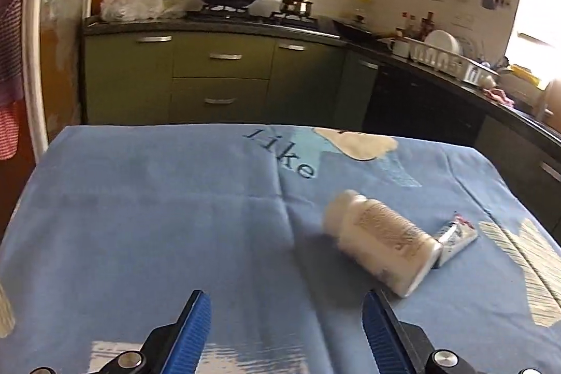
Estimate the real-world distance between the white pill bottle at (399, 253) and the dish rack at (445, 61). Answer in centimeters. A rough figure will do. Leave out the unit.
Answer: 140
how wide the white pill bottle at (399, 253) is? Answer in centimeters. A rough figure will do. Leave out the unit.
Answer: 4
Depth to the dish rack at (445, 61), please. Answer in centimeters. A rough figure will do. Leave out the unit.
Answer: 118
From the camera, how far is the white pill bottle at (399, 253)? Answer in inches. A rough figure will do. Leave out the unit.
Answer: 8
